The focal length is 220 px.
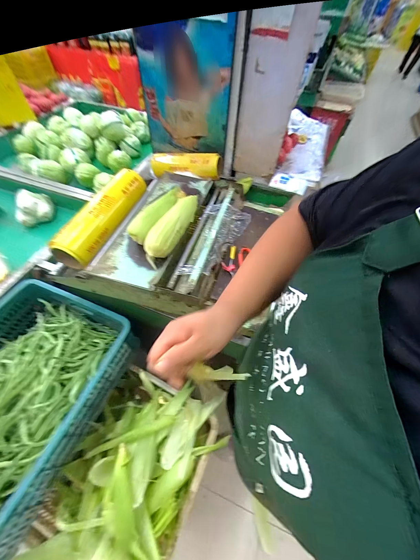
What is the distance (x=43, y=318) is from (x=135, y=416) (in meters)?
0.43

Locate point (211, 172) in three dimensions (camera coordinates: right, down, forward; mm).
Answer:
(8, -458, 933)

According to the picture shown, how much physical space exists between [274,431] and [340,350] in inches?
4.02

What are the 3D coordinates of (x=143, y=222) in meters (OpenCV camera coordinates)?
(-0.165, -0.142, 0.540)

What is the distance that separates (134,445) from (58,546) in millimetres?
218

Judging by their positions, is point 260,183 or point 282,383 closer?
point 282,383

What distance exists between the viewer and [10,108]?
106.2 cm

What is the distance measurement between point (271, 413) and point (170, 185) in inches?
27.87

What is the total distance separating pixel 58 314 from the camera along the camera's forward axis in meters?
0.76

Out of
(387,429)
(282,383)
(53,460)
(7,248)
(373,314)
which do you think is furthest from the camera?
(7,248)

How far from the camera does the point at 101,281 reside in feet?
1.76

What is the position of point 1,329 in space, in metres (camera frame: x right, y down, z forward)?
(-0.640, 0.153, 0.676)

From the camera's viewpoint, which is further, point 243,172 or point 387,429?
point 243,172

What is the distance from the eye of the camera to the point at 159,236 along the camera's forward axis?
0.53 metres

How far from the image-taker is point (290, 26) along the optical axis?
2.458 ft

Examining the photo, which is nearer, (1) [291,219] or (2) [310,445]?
(2) [310,445]

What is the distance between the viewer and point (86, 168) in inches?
40.64

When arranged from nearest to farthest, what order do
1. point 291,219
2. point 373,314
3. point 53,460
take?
point 373,314, point 291,219, point 53,460

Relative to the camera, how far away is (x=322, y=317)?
0.21 metres

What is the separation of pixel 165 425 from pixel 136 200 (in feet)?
2.20

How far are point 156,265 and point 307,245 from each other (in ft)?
1.16

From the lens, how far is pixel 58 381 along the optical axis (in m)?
0.57

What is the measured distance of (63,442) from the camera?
527 millimetres
